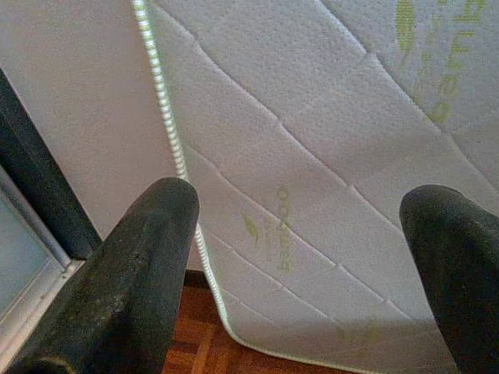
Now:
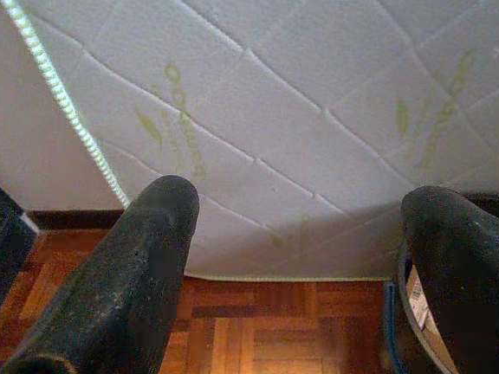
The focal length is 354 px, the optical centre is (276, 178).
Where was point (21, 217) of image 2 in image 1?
hidden
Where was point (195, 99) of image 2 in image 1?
[296, 214]
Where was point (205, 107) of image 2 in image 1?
[303, 221]
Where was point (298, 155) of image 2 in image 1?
[376, 266]
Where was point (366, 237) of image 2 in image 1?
[430, 344]
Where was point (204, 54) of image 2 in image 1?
[313, 185]
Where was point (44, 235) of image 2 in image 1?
hidden
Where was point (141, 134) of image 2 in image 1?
[244, 232]
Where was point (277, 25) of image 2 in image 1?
[378, 173]
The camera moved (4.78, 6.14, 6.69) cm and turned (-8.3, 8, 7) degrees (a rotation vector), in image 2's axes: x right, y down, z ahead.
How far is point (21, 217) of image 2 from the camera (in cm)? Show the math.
Same point in image 1: hidden, so can't triangulate
Estimated depth ≈ 76.1 cm
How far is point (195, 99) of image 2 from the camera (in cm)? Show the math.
Same point in image 1: (296, 214)
Lens distortion: small
Corrected for the turn = (296, 214) rotated by (8.3, -8, -7) degrees = (248, 163)
Parallax in y = 163 − 99 = 64 px
Pixels from centre = 163 − 178 = -15 px
Depth = (focal length × move down − pixels from centre × move ahead) / parallax = (354 × 6.14 − (-15) × 6.69) / 64 = (2173.56 − (-100.35)) / 64 = 2273.91 / 64 = 35.5 cm
